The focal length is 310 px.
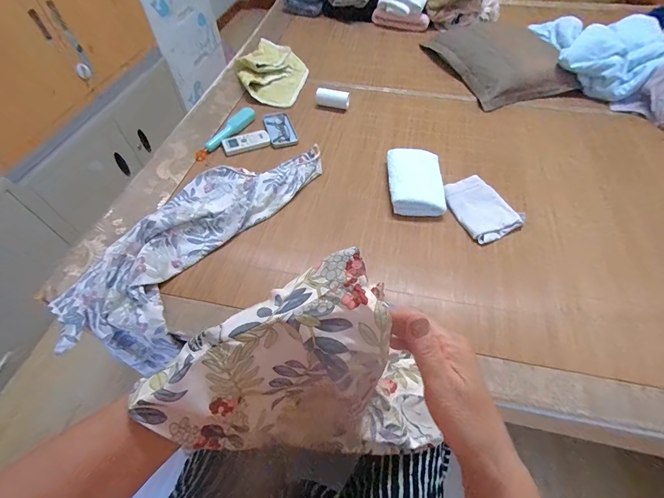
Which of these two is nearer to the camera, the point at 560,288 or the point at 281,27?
the point at 560,288

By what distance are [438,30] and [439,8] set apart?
0.282 feet

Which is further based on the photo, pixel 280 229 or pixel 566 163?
pixel 566 163

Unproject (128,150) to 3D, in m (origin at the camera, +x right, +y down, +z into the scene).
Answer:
(-0.918, -0.445, 1.416)

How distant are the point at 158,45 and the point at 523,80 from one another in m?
1.671

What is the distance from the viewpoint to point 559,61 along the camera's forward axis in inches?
40.42

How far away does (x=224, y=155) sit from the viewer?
2.797 feet

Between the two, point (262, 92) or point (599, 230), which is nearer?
point (599, 230)

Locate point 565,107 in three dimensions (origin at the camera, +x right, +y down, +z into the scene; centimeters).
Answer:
(75.7, -45.9, 102.1)

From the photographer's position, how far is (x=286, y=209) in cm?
73.0

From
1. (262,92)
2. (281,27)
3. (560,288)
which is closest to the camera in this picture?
(560,288)

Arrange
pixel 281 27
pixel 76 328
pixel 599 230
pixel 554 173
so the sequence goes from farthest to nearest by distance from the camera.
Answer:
pixel 281 27 → pixel 554 173 → pixel 599 230 → pixel 76 328

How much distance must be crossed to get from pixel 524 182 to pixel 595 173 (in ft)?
0.731

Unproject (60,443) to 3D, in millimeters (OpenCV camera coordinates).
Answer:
(-227, 163, 263)

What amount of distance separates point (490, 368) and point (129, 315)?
63.4 cm

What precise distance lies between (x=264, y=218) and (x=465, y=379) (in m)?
0.560

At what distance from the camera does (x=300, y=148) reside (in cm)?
87.7

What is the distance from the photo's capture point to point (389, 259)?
2.165ft

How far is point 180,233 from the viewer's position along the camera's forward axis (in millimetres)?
649

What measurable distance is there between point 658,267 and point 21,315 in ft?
5.637

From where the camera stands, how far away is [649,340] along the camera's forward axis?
0.586m

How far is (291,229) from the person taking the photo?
2.288 feet

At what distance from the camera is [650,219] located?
0.776m
